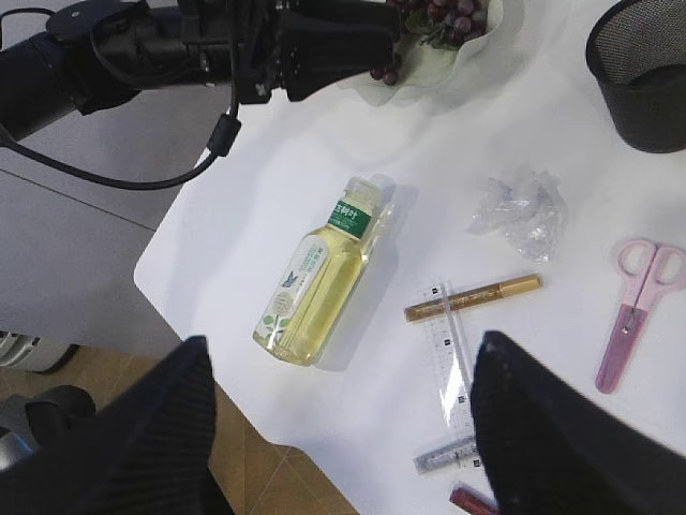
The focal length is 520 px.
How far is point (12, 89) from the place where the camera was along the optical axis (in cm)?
33.5

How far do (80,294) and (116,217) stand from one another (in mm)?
227

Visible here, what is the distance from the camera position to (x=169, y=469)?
0.301 ft

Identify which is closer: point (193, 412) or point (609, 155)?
point (193, 412)

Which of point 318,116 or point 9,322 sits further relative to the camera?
point 9,322

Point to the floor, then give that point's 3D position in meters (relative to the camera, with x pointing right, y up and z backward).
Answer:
[119,366], at (-0.905, -0.519, -2.126)

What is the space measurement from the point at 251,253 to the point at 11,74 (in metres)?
0.40

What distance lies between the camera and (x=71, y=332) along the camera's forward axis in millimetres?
1366

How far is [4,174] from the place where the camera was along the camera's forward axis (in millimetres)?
1088

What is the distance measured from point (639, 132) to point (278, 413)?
17.55 inches

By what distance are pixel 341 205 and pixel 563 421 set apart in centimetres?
48.5

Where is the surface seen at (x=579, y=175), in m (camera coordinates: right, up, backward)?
(0.209, 0.055, -0.473)

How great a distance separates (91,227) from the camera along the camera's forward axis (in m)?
1.24

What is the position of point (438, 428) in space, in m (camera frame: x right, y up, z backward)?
(0.083, -0.170, -0.469)

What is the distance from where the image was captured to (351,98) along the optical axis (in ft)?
2.25

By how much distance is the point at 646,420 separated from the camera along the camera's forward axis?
0.38 m

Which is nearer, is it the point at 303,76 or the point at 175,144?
the point at 303,76

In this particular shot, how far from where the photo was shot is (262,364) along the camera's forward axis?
2.042 ft
